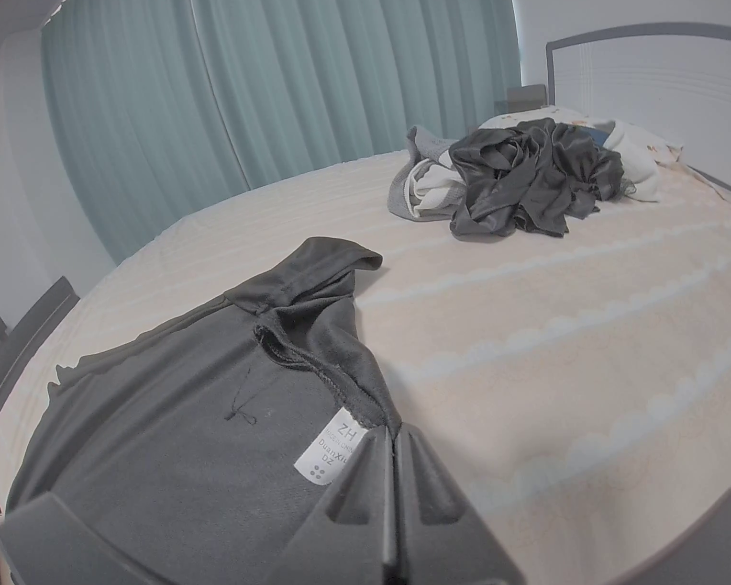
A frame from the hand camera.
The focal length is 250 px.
the spot at pixel (209, 453) compared to the spot at pixel (423, 108), nearer: The spot at pixel (209, 453).
measured distance the spot at pixel (337, 424) to the spot at pixel (587, 337): 162 millimeters.
d(the spot at pixel (185, 473), the spot at pixel (412, 276)): 223 millimeters.
